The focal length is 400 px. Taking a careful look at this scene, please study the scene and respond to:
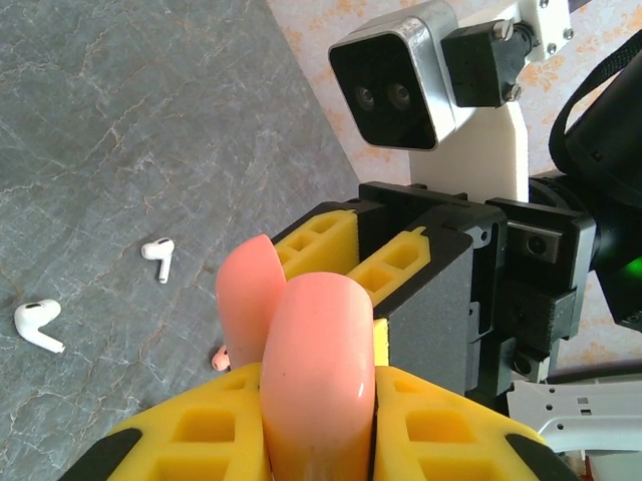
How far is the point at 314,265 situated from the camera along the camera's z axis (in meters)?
0.141

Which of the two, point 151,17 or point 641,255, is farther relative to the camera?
point 151,17

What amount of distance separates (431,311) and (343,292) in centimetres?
4.3

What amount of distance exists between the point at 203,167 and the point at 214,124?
57 millimetres

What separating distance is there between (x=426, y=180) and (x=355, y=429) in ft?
0.418

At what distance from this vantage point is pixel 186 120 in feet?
1.192

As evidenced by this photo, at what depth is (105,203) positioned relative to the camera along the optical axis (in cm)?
27.7

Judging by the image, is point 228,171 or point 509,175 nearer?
point 509,175

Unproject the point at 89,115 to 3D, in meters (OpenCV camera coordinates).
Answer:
(-0.166, -0.092, 0.287)

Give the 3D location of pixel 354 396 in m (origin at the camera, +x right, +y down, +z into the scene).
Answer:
(0.006, 0.024, 0.062)

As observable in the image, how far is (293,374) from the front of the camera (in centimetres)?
6.2

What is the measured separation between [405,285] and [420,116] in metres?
0.056

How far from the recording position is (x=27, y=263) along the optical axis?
227 mm

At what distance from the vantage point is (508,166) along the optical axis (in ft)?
0.457

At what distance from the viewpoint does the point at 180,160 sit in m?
0.343

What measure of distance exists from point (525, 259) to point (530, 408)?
0.331m

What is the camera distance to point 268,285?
0.281 ft

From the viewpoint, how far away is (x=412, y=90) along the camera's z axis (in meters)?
0.122

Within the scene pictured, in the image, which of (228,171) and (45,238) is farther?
(228,171)

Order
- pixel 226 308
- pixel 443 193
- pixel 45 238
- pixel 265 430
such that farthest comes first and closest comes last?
pixel 45 238
pixel 443 193
pixel 226 308
pixel 265 430

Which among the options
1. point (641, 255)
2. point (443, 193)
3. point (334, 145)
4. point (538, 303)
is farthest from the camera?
point (334, 145)

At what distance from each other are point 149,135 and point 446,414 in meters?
0.326

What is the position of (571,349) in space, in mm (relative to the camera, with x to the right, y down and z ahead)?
(455, 192, 697)
